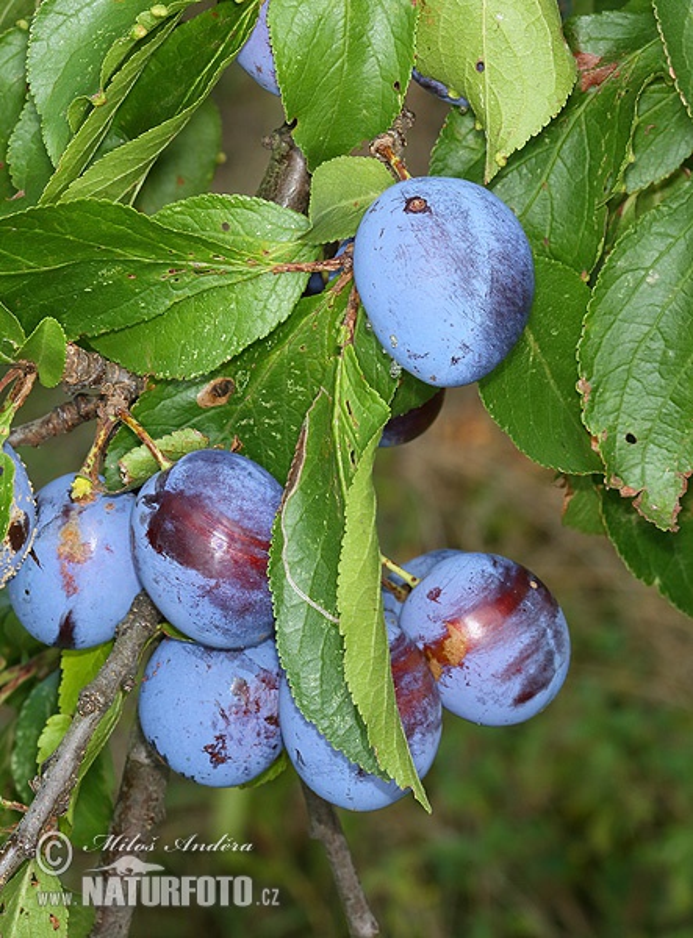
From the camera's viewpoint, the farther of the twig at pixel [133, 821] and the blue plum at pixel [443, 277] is the twig.
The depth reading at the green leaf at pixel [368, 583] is 31 cm.
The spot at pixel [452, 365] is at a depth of 32 cm.
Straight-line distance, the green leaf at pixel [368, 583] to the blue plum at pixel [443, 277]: 6 cm.
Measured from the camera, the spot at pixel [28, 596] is 36 cm away.
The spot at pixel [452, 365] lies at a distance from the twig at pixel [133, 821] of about 13 cm.
